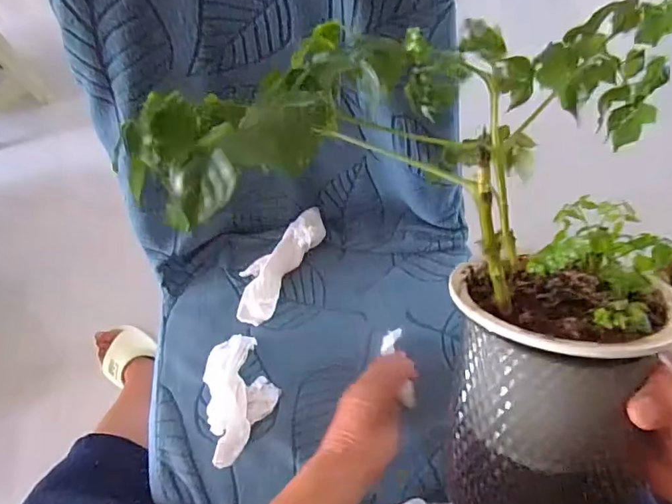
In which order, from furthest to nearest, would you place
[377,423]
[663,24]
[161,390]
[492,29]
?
[161,390] → [377,423] → [492,29] → [663,24]

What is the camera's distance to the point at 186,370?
1.830 ft

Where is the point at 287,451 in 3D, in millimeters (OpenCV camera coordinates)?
(-50, 206, 502)

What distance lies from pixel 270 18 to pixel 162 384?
402mm

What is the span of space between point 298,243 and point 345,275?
7.1 centimetres

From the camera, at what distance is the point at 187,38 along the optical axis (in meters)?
0.43

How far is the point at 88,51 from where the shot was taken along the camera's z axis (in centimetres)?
43.0

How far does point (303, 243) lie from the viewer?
605mm

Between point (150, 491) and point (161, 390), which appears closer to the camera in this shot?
point (150, 491)

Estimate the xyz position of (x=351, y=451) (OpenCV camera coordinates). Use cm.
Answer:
(1.3, 17.3, 42.2)

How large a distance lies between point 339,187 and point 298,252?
9.8 centimetres

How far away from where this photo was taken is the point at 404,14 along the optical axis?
44.5cm

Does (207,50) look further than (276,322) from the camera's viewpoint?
No

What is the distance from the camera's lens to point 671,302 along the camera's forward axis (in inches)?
9.30

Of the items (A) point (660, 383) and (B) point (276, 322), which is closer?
(A) point (660, 383)

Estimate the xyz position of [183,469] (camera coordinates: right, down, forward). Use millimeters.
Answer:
(-158, 225, 502)

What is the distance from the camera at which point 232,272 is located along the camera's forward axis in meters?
0.63

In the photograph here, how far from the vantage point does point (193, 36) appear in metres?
0.43

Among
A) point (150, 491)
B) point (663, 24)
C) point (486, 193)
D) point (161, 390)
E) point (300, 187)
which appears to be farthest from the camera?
point (300, 187)

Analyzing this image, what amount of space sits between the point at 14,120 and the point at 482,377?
1.63 meters

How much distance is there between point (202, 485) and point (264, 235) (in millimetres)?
301

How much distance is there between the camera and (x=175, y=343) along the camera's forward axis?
0.58m

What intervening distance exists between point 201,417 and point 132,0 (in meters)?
0.41
